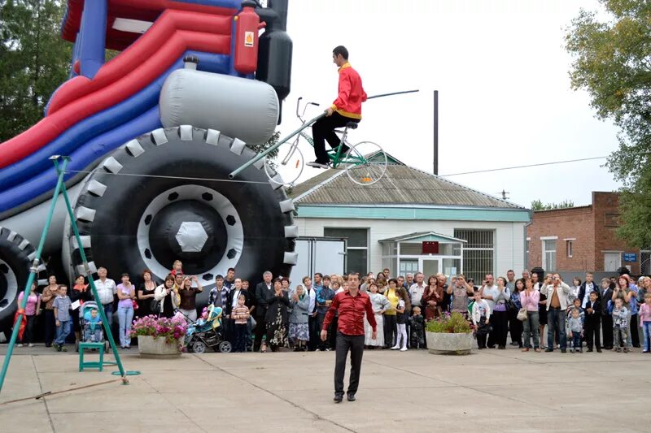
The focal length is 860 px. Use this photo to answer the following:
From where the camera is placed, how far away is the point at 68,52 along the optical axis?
3228cm

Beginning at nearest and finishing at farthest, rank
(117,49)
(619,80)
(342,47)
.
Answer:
(342,47) → (117,49) → (619,80)

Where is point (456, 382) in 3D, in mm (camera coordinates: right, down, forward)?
(1890, 2388, 12344)

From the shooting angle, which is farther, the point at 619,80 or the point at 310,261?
the point at 619,80

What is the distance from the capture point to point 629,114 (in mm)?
30281

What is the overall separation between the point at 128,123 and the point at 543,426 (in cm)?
1077

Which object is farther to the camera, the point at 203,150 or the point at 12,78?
the point at 12,78

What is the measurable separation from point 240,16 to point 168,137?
9.52 feet

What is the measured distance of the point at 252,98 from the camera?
1686 cm

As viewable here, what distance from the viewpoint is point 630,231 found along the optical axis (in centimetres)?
3212

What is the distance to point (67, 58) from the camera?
3216 centimetres

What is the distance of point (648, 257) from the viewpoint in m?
44.2

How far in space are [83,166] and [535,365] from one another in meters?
9.12

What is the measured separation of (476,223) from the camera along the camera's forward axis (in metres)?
33.9

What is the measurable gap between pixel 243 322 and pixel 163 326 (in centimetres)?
213

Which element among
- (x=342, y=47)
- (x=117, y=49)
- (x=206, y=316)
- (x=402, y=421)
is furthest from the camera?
(x=117, y=49)

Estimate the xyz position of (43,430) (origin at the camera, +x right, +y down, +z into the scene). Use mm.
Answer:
(-2708, 2056, 8242)

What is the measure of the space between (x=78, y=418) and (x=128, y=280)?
7.16 metres

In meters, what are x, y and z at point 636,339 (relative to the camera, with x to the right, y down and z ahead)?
(6.81, 2.69, 18.77)

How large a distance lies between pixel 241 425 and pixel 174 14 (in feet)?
34.8

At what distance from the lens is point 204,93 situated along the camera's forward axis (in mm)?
16453

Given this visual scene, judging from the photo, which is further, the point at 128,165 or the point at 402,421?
the point at 128,165

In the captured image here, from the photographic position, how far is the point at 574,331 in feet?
56.8
